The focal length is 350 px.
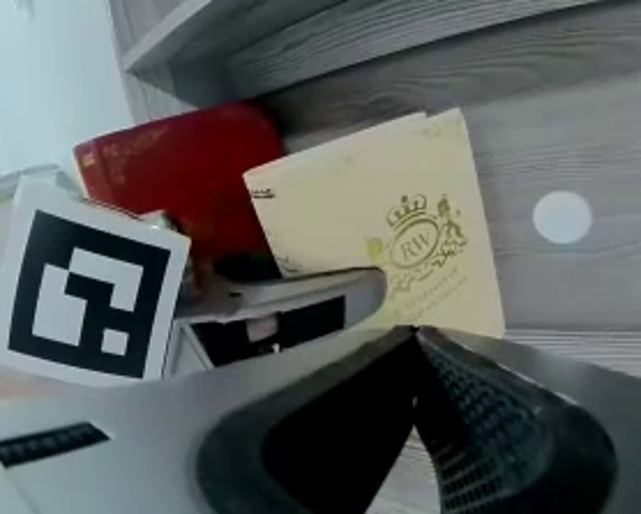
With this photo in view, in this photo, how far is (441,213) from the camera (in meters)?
0.235

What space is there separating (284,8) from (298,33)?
0.180ft

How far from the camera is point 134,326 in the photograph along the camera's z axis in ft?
0.442

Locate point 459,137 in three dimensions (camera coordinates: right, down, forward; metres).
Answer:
(0.099, -0.084, 0.226)

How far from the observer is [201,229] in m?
0.289

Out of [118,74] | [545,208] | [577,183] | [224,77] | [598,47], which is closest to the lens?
[598,47]

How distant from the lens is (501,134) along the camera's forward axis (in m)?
0.227

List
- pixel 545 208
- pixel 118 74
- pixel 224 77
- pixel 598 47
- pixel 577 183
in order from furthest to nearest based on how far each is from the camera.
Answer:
pixel 224 77 > pixel 118 74 > pixel 545 208 > pixel 577 183 > pixel 598 47

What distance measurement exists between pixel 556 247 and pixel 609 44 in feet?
0.558

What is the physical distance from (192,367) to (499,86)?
251 mm

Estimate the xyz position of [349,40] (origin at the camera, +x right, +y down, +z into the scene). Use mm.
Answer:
(15, -171, 245)

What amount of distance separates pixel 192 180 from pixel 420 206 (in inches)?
7.04

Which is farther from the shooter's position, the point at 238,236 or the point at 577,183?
the point at 238,236

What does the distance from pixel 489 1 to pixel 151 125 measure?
25.9cm

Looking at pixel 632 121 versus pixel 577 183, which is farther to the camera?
pixel 577 183

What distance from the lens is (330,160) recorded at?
0.194 metres

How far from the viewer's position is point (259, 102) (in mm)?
359

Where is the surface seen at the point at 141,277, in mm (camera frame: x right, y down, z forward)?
(-65, 10, 132)

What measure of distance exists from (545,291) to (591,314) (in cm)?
4.9

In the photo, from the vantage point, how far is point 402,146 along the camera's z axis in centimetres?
20.8

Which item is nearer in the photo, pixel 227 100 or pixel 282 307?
pixel 282 307

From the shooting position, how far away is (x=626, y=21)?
0.127 m

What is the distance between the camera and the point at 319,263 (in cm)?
21.1
